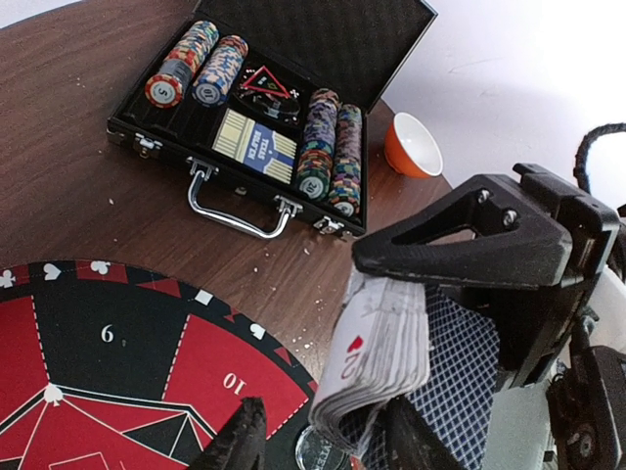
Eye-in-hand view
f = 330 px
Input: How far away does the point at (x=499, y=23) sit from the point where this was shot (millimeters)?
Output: That's 442 millimeters.
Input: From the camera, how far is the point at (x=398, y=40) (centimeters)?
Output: It's roughly 42.0 centimeters from the lens.
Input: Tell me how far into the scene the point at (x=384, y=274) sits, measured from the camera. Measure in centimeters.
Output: That's 11.5 centimeters.
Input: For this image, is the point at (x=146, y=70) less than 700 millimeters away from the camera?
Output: Yes.
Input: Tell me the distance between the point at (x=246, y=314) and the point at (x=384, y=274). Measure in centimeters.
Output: Looks like 20.6 centimeters.
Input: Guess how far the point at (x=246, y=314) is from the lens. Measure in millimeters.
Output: Estimated at 292 millimeters.
